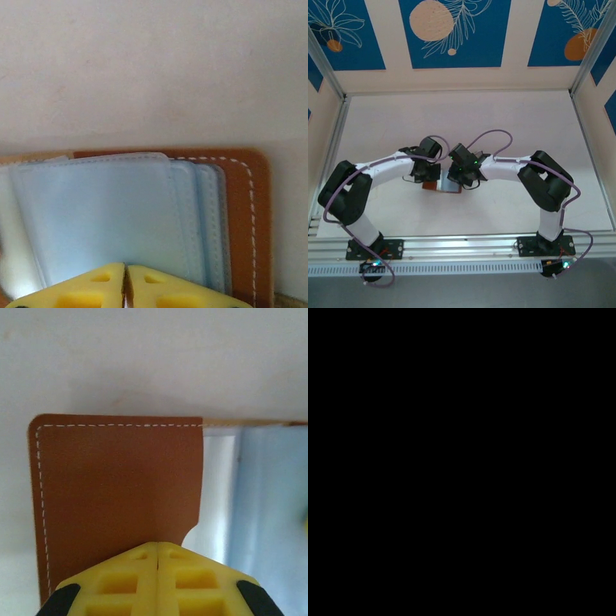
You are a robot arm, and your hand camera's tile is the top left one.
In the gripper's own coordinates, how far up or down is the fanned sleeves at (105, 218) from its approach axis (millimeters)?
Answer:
up by 20
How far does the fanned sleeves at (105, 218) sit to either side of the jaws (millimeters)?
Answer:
left by 8
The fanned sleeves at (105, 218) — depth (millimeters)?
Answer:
88
